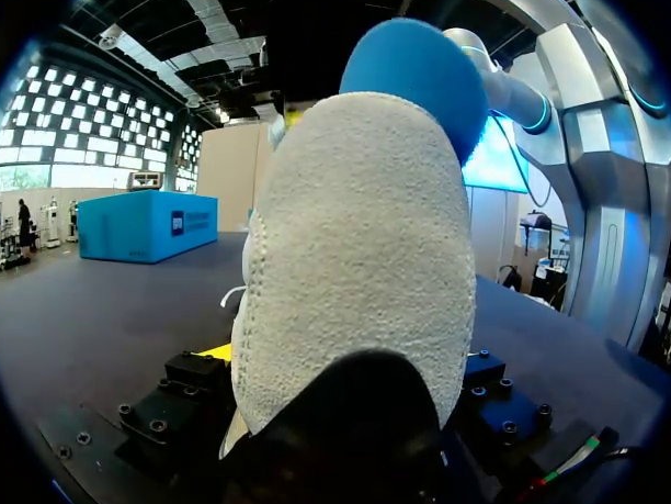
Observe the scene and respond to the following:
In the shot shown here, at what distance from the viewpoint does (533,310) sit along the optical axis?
223 mm

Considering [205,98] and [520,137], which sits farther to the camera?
[205,98]

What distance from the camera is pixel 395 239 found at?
5.9 centimetres

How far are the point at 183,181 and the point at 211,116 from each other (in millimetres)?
2113

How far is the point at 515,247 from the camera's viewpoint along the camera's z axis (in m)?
2.271

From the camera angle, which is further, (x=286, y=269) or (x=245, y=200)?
(x=245, y=200)

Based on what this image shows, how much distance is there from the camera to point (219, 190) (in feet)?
7.743

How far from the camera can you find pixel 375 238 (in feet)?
0.194

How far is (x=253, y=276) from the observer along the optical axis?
62 mm

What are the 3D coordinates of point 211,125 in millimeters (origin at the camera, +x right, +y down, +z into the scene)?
(-3663, -3712, 5371)

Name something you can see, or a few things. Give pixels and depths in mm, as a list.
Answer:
- shoe [361,260]: 59 mm

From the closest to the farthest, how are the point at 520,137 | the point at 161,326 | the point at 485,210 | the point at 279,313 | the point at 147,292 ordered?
the point at 279,313
the point at 161,326
the point at 147,292
the point at 520,137
the point at 485,210

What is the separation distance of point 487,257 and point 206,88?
22.811ft

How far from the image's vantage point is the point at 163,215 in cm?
37.3

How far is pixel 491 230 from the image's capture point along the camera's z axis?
2.221 metres

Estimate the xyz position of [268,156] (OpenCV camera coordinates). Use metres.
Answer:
(-0.731, -1.033, 2.289)

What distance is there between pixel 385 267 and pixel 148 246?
0.461m

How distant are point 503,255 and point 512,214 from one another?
1.722ft
